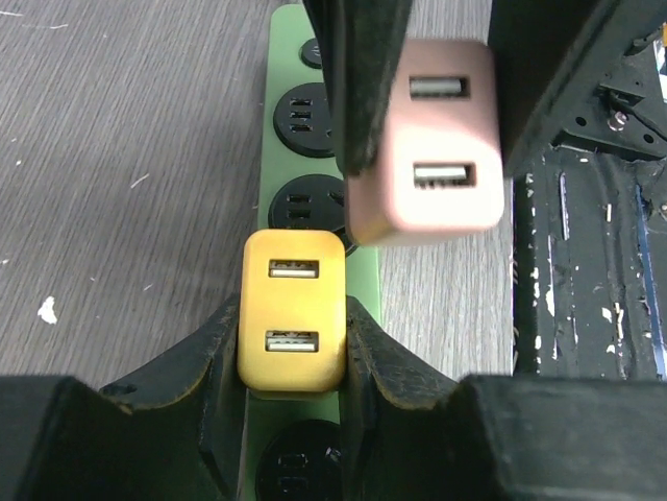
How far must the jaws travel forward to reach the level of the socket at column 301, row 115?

7.8 cm

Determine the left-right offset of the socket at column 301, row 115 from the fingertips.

right by 0.4 cm

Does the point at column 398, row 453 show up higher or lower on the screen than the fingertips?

lower

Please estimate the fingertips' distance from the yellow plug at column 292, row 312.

4.2 cm

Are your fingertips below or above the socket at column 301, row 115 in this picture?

below

